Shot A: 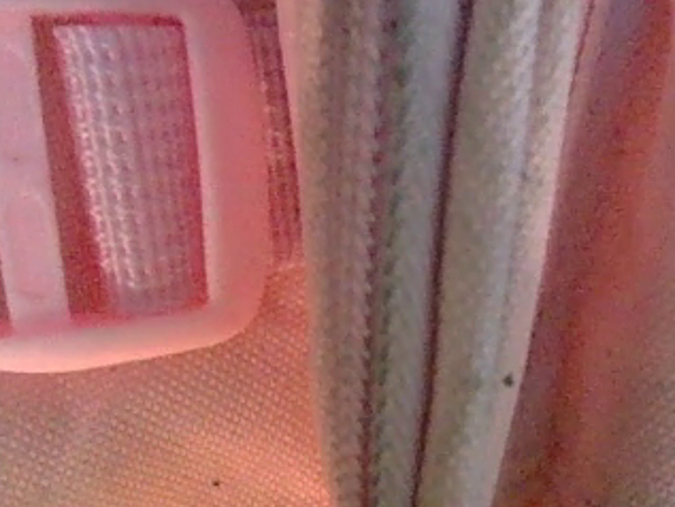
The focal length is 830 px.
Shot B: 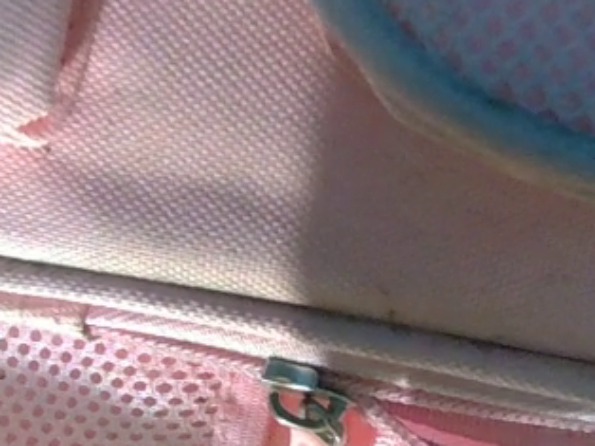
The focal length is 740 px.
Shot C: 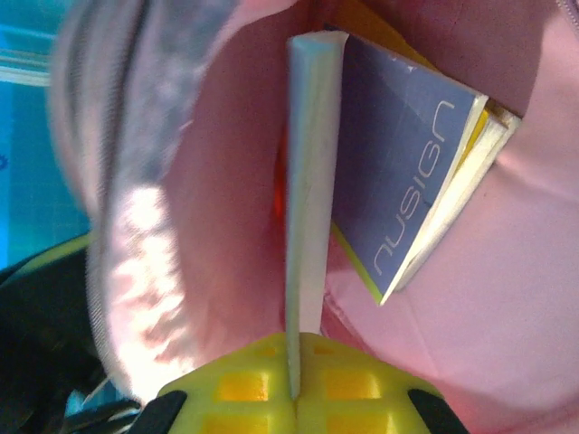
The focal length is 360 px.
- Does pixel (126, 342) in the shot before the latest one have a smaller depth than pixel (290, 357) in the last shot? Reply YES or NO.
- NO
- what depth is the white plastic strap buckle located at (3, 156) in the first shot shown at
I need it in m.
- About 0.078 m
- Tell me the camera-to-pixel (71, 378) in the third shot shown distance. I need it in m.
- About 0.155 m
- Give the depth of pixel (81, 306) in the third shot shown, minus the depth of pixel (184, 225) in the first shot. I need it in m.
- 0.064 m
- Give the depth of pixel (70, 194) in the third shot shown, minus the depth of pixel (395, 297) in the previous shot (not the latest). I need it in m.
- 0.561 m
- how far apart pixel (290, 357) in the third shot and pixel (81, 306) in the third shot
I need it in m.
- About 0.118 m
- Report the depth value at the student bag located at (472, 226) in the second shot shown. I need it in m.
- About 0.083 m
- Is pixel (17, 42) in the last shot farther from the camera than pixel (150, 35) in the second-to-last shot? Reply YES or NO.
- YES
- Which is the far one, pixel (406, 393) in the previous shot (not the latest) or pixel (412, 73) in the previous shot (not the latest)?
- Pixel (406, 393) in the previous shot (not the latest)
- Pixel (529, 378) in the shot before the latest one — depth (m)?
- About 0.083 m
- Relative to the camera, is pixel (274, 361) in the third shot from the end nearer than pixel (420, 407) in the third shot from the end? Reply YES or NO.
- NO
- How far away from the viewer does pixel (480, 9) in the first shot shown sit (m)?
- About 0.062 m
